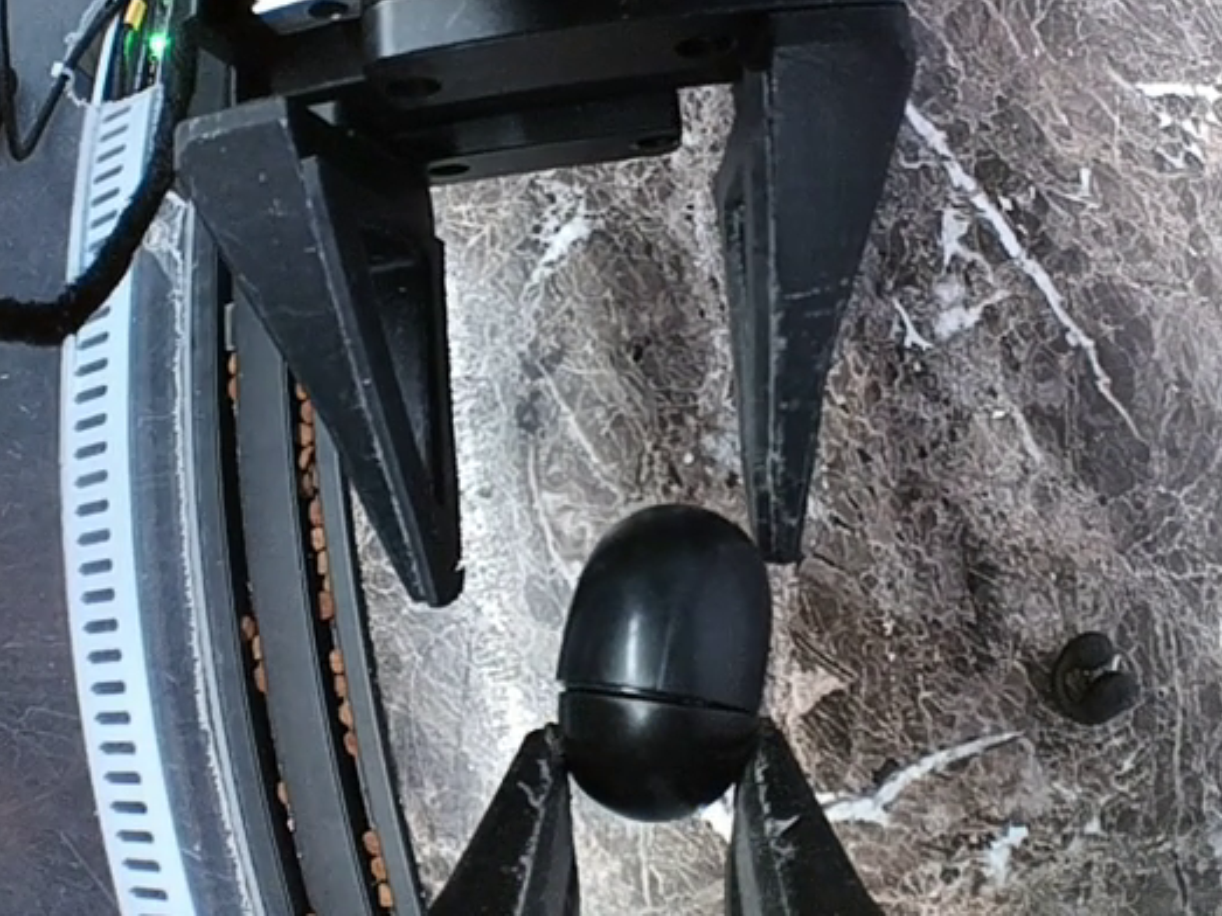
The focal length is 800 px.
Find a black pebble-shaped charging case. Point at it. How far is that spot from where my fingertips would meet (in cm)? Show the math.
Where the fingertips would meet: at (651, 763), depth ≈ 9.4 cm
Black pebble-shaped charging case: at (662, 655), depth ≈ 7.8 cm
Ahead = object depth − fingertip depth = 7.8 − 9.4 = -1.6 cm
Right of the fingertips ≈ 0.1 cm
Down from the fingertips ≈ -2.1 cm
Straight-line distance = √(ahead² + right² + down²) = √((-1.6)² + 0.1² + (-2.1)²) = 2.6 cm
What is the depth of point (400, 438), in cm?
11.1
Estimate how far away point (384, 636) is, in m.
0.22
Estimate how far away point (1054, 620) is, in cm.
20.3
